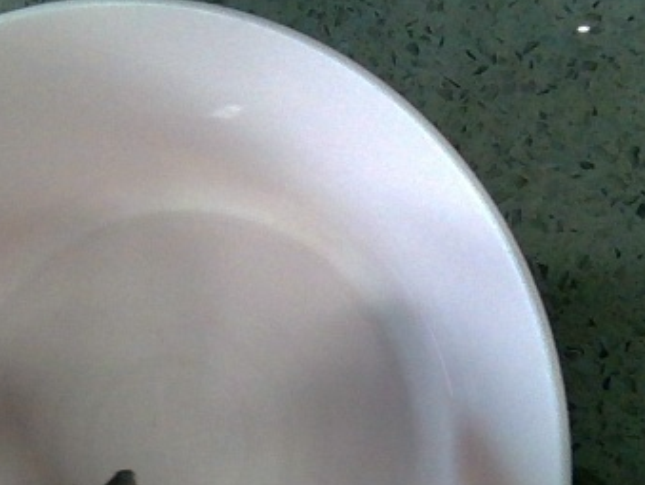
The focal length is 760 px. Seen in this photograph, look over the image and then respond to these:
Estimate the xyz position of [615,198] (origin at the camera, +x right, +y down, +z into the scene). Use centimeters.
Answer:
(4.9, -0.7, 13.0)

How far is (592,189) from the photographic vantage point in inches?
5.17

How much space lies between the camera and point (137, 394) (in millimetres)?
129

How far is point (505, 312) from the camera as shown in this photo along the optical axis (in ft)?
0.282

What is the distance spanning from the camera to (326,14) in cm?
14.8

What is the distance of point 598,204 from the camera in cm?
13.0

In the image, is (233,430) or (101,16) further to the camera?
(233,430)

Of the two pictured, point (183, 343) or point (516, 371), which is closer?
point (516, 371)

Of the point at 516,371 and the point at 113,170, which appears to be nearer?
the point at 516,371

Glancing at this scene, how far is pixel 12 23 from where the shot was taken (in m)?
0.097

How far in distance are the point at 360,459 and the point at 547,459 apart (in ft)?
0.149

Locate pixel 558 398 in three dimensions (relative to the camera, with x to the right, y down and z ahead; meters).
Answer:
(0.025, 0.016, 0.079)

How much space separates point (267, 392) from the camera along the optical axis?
126 millimetres

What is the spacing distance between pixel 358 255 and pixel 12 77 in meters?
0.059

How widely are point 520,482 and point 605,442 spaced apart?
0.037 meters

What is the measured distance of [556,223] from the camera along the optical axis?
5.13 inches

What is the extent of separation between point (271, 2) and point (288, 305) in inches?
2.37

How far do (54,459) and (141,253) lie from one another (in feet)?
0.130

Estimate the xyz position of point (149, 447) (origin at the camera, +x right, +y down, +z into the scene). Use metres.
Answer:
(-0.030, 0.035, 0.126)

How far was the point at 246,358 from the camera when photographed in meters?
0.129

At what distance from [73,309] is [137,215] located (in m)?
0.021
